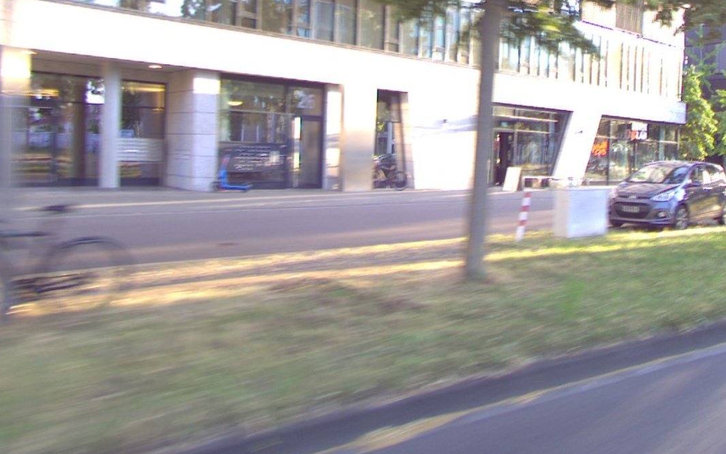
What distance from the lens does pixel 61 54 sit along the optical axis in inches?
692

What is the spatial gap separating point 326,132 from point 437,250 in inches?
496

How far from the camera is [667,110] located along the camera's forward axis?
35.3 meters

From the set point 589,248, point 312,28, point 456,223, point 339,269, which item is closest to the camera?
point 339,269

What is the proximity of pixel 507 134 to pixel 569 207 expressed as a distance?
23136 millimetres

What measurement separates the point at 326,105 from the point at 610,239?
12.7 metres

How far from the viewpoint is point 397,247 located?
10738mm

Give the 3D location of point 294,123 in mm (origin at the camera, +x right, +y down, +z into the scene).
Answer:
(-2206, -3229, 21754)

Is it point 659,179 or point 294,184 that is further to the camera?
point 294,184

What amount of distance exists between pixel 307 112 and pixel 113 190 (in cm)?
644

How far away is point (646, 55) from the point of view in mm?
34054

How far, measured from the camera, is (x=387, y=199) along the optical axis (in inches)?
758

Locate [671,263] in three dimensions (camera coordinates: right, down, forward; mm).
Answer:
(3926, 449, 8462)

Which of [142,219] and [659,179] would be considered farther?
[659,179]

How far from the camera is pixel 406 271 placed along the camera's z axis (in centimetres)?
774

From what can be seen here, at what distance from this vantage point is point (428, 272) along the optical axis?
25.6 ft

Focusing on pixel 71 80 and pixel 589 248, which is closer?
pixel 589 248

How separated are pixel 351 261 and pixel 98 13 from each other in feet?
39.0

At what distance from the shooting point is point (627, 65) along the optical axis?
34100 mm

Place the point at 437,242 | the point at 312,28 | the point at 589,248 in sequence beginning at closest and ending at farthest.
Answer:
the point at 589,248, the point at 437,242, the point at 312,28

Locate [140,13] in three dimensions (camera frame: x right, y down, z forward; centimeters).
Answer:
(-596, -550, 1794)

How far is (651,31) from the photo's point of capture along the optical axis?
33.7 m

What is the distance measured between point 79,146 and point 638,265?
17531 mm
